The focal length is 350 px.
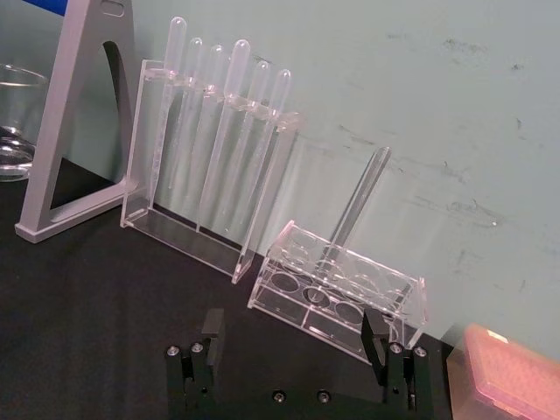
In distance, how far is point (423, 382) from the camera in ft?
0.412

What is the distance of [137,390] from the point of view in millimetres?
239

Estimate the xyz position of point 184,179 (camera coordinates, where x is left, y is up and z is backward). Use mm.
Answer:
(118, 39, -436)

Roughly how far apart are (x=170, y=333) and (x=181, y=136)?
9.09 inches

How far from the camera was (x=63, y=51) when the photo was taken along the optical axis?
11.56 inches

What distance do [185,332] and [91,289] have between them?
93 millimetres

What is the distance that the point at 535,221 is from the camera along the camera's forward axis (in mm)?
321

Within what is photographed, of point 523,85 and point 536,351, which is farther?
point 536,351

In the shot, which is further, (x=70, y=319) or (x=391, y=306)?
(x=391, y=306)

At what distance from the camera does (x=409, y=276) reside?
0.376 m

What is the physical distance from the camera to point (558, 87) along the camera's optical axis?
11.10 inches

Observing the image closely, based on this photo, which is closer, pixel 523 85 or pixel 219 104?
pixel 523 85

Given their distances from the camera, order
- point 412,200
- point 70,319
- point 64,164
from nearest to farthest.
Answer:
point 70,319, point 412,200, point 64,164

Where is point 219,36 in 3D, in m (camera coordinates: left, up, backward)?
(0.062, 0.185, -0.365)

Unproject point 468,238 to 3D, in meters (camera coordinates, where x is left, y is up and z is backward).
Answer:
(-0.193, -0.029, -0.347)

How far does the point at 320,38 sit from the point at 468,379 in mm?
343

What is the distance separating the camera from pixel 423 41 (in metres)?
0.303

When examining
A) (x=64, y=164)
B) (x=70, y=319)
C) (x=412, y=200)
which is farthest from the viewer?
(x=64, y=164)

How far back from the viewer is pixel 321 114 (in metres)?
0.355

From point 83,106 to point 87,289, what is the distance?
10.97 inches

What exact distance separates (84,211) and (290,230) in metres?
0.232

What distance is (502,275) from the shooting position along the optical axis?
34.8 cm

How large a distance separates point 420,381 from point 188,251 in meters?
0.306
